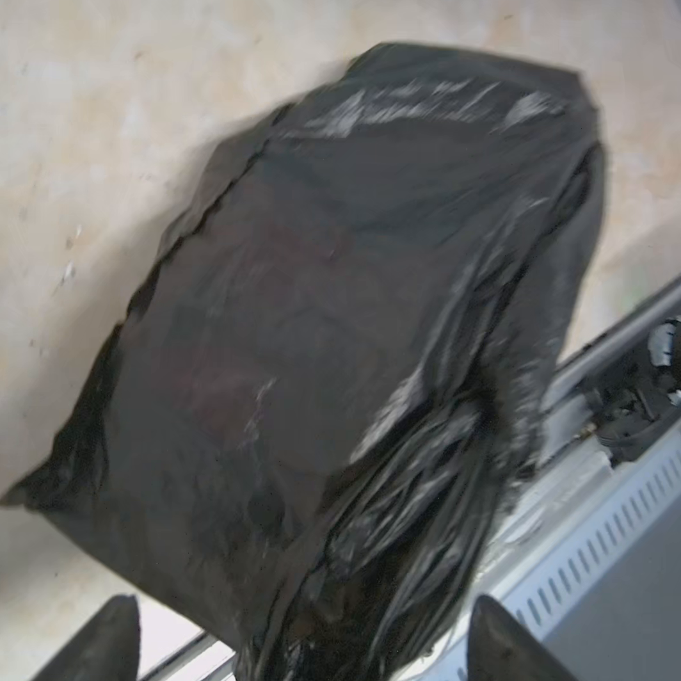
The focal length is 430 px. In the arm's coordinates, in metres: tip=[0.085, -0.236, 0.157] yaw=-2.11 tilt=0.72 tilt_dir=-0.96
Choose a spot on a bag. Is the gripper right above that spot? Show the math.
Bag: pixel (416, 152)
Going straight down, the gripper lands at: (194, 509)
Error right in the picture ≈ 0.091 m
Error up in the picture ≈ 0.163 m
Picture right, in the arm's axes = (cos(yaw), sin(yaw)) = (cos(-2.11), sin(-2.11)) = (-0.513, -0.858)
Picture up, in the arm's axes = (-sin(yaw), cos(yaw)) = (0.858, -0.513)
Move = error right · picture right + error up · picture up = 0.091 · (-0.513, -0.858) + 0.163 · (0.858, -0.513) = (0.093, -0.162) m
Target = tip + move = (0.085, -0.236) + (0.093, -0.162) = (0.178, -0.398) m
Length of the move = √(0.093² + (-0.162)²) = 0.187 m
Lined up (within 0.02 m)? 0.187 ≥ 0.02, so no
